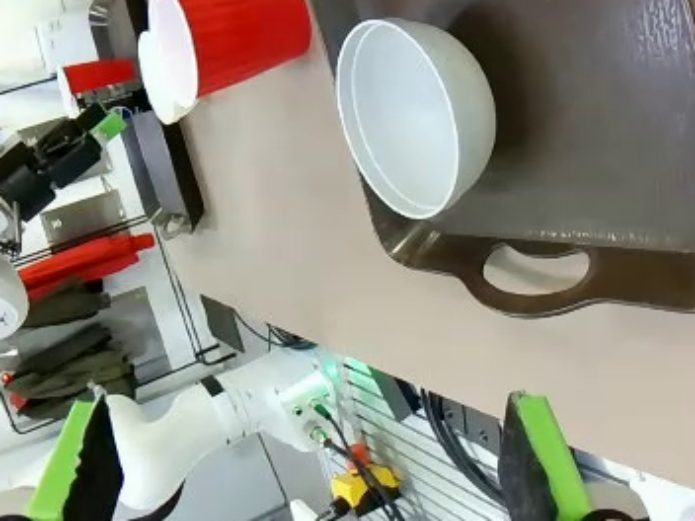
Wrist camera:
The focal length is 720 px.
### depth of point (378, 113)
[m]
0.433 meters.

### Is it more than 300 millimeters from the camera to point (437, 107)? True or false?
True.

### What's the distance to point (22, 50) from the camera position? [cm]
392.0 centimeters.

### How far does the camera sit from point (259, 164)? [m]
0.734 meters.

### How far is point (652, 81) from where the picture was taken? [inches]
11.5 inches.

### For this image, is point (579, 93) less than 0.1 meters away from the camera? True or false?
False.

